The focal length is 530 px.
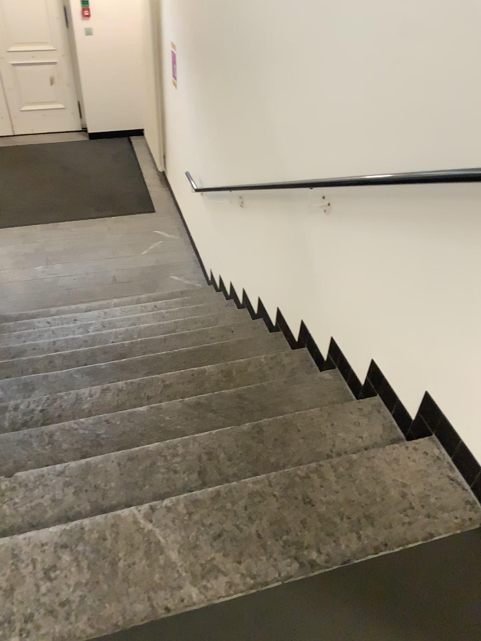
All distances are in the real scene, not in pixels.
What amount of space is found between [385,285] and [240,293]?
1969 mm

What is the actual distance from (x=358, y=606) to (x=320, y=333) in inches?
55.2

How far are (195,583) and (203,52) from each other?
3.71m

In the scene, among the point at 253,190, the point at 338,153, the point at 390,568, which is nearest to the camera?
the point at 390,568

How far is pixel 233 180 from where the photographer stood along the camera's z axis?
3.53 metres

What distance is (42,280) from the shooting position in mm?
4727

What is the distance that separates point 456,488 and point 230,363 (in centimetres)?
132

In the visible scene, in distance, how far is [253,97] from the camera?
9.66 ft

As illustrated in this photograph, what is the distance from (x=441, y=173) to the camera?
147 cm

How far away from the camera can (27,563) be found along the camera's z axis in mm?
1319

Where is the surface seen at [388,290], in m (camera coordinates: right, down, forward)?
(0.51, -0.08, 1.84)

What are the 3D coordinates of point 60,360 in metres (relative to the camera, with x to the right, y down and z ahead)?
(-0.97, 0.25, 2.88)

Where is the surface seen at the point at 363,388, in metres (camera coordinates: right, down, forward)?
(0.49, 0.29, 2.10)

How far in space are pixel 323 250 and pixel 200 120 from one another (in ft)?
7.83

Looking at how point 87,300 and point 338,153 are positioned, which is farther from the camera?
point 87,300

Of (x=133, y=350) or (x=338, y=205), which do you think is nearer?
(x=338, y=205)

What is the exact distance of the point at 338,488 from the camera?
1.50 m

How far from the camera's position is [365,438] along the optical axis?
1.80 metres

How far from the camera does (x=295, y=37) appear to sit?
2.26 meters

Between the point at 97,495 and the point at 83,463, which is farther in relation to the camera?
the point at 83,463

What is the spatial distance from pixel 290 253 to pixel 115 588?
1.85 meters

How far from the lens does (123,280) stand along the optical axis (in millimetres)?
4691

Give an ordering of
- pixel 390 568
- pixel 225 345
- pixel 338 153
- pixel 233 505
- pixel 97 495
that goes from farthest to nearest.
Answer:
pixel 225 345 > pixel 338 153 > pixel 97 495 > pixel 233 505 > pixel 390 568
